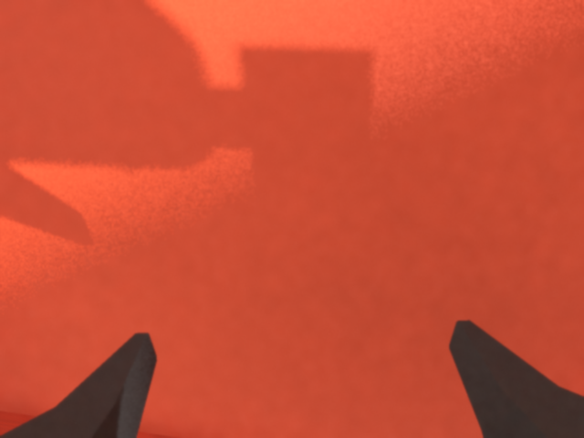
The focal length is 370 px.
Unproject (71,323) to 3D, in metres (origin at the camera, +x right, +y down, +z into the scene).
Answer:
(-0.091, 0.043, 0.154)

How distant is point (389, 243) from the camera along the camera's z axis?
0.129 meters

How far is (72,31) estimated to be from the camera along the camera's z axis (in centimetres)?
9.6

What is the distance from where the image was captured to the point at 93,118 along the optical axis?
0.108 meters

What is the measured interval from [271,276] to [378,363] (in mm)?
67

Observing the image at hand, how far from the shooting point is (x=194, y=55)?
0.098 metres

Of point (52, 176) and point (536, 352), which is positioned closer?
point (52, 176)

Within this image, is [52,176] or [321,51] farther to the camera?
[52,176]

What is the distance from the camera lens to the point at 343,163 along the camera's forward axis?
4.47 inches

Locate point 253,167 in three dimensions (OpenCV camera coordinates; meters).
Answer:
(-0.012, -0.016, 0.115)

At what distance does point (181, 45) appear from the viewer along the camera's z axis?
0.097 m

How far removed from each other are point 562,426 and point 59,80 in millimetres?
147

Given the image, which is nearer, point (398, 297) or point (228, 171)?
point (228, 171)

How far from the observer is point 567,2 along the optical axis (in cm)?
9.0

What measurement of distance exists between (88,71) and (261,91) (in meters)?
0.047

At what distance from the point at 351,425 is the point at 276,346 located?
0.071 meters

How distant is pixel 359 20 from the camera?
9.3 cm
